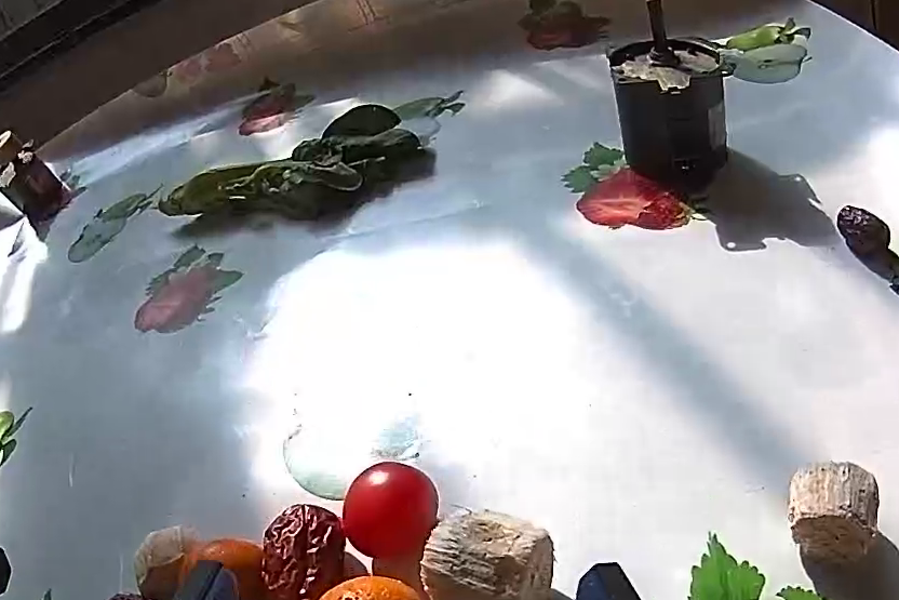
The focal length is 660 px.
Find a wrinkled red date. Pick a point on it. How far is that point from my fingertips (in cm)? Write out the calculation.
Where the fingertips would meet: pixel (409, 581), depth: about 12.9 cm
Wrinkled red date: pixel (303, 542), depth: about 21.0 cm
Ahead = object depth - fingertip depth = 21.0 - 12.9 = 8.1 cm
Right of the fingertips: about -3.4 cm
Down from the fingertips: about 1.0 cm
Straight-line distance = sqrt(ahead^2 + right^2 + down^2) = sqrt(8.1^2 + (-3.4)^2 + 1.0^2) = 8.8 cm
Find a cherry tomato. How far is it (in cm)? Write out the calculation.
Pixel: (392, 498)
Edge pixels: (343, 509), (437, 509)
Span in pixels = 437 - 343 = 94 px
True span: about 3.1 cm
Depth = focal length * true span / span in pixels = 660 * 3.1 / 94 = 21.8 cm
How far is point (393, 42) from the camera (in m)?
0.53
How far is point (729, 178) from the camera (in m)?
0.30
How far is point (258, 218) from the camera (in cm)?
42.0
